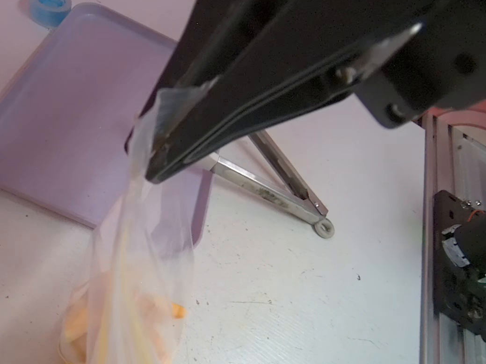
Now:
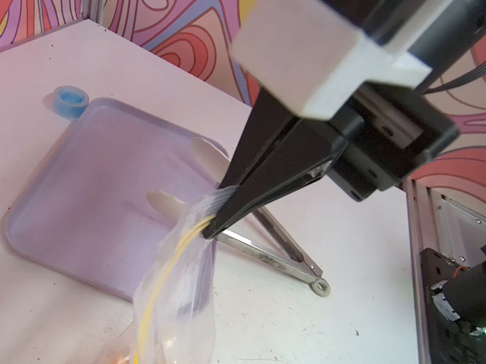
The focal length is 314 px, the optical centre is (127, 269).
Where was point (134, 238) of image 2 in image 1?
[121, 168]
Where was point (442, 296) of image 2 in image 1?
[453, 241]
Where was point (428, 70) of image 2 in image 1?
out of view
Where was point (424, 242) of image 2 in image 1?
[438, 184]
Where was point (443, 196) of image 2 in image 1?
[465, 136]
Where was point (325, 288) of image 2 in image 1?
[329, 229]
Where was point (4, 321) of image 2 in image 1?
out of view
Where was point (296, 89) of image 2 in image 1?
out of view
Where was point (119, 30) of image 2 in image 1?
out of view
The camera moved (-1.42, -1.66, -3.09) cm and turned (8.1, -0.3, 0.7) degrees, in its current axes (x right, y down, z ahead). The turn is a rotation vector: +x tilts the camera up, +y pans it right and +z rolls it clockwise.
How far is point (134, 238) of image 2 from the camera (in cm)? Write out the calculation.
Same point in image 1: (121, 168)
Lens distortion: small, but non-square pixels can throw off triangulation
Depth ≈ 36.2 cm
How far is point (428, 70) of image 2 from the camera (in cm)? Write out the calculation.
Same point in image 1: out of view, so can't triangulate
Depth ≈ 14.4 cm
